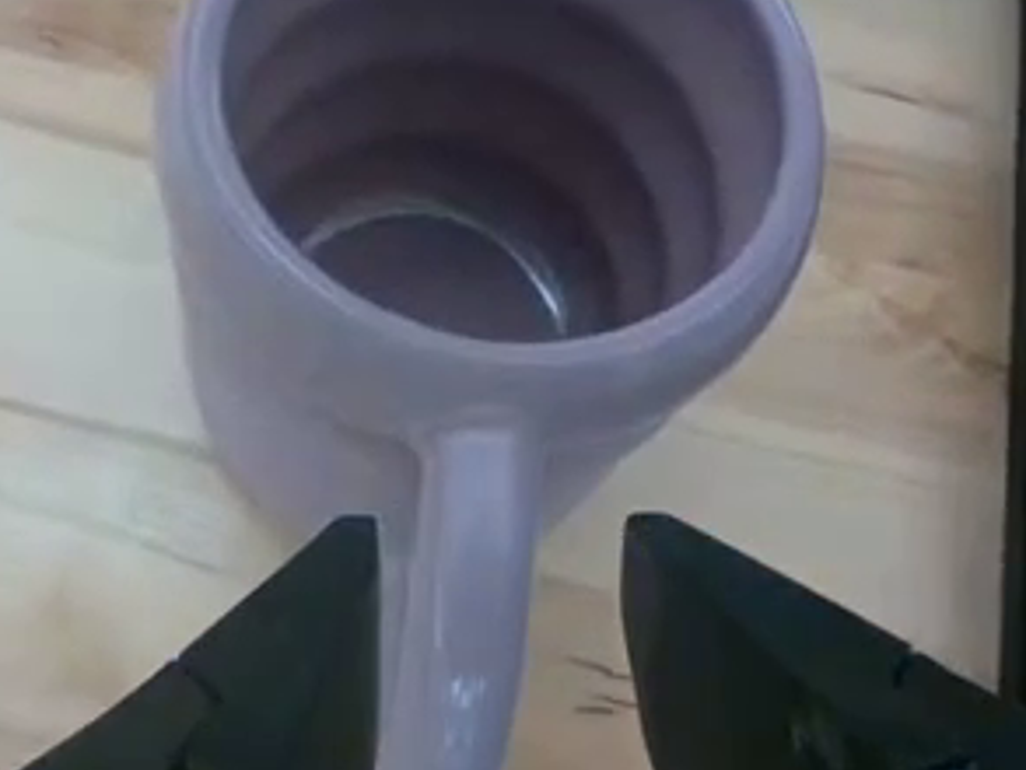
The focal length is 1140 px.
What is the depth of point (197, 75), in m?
0.134
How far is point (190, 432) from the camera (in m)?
0.229
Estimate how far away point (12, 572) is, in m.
0.218
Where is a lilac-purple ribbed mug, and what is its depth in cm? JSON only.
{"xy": [495, 127], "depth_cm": 20.3}
